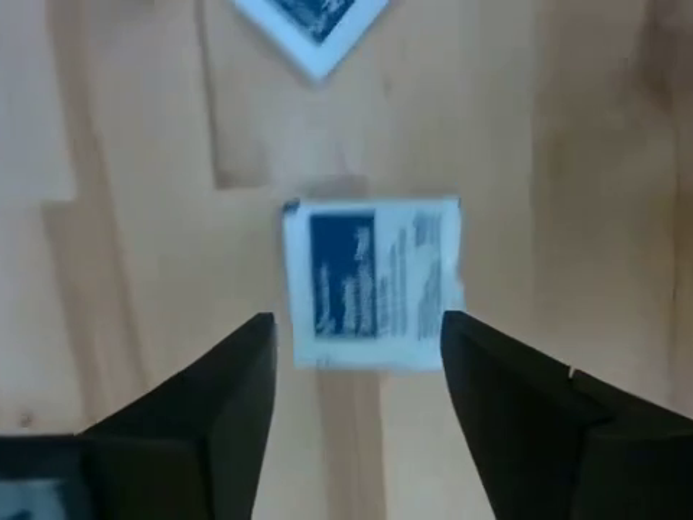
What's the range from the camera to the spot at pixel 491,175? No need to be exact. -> The depth is 13 cm.
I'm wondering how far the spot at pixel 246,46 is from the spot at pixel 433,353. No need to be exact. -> Estimated: 10 cm.
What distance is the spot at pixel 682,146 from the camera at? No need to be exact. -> Its depth is about 12 cm.
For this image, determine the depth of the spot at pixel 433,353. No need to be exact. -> The spot at pixel 433,353 sits about 14 cm away.
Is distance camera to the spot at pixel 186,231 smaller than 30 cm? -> yes
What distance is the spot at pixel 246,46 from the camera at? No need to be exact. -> It's roughly 13 cm from the lens.
